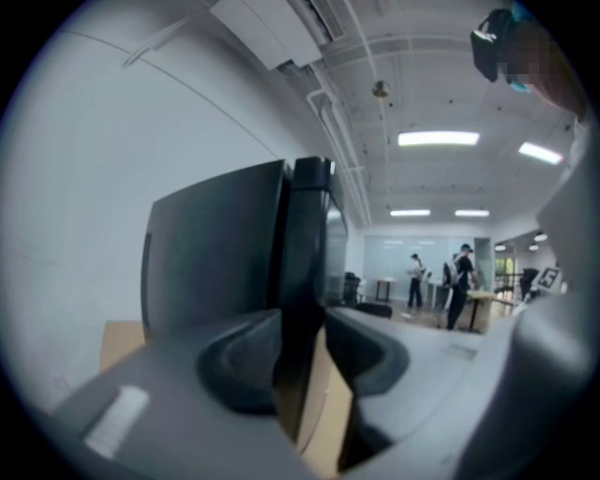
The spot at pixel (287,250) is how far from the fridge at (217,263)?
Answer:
Approximately 7.0 cm.
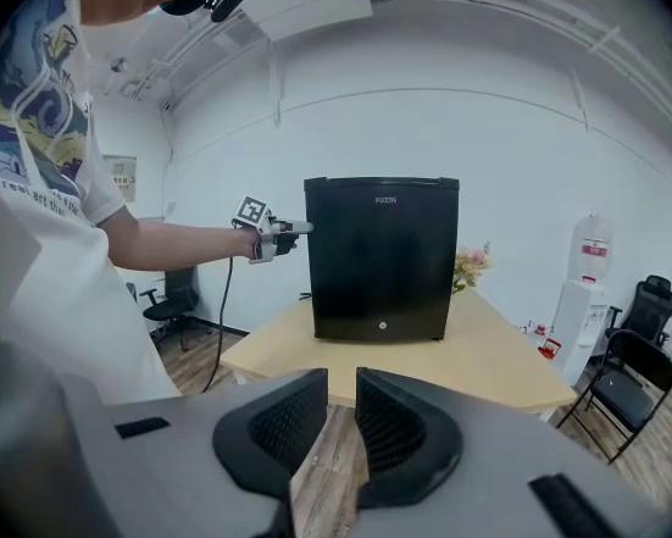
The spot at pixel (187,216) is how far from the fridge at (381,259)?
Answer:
Approximately 226.7 cm.
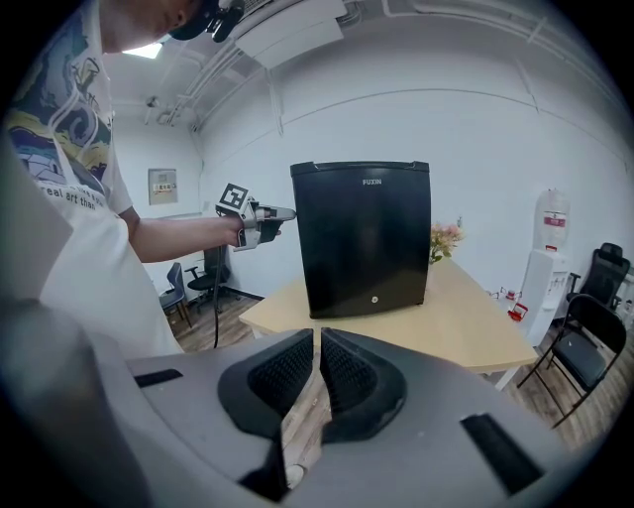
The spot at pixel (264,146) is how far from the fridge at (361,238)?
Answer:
Approximately 168.2 cm.
